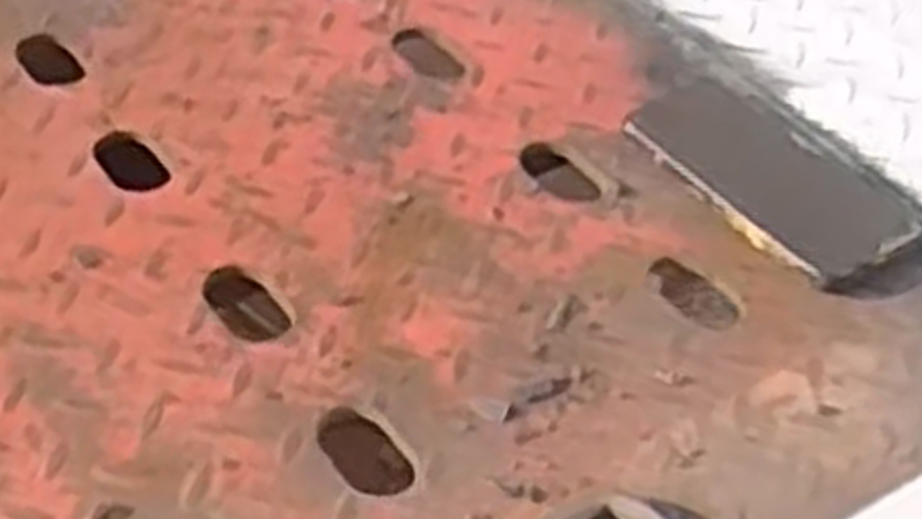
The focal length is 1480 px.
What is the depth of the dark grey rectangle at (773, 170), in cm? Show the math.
Opposite edges: (647, 101), (890, 263)
Actual span ≈ 16.0 cm
Apparent span = sqrt((890 - 647)^2 + (263 - 101)^2) = 292 px
Distance = focal length * actual span / apparent span = 1480 * 16.0 / 292 = 81.1 cm
